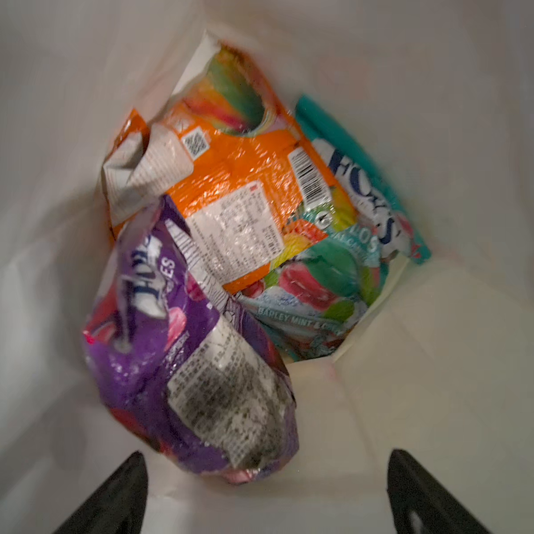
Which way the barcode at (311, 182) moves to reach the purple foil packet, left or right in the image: left.
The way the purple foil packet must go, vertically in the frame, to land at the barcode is up.
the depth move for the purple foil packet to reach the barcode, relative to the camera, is farther
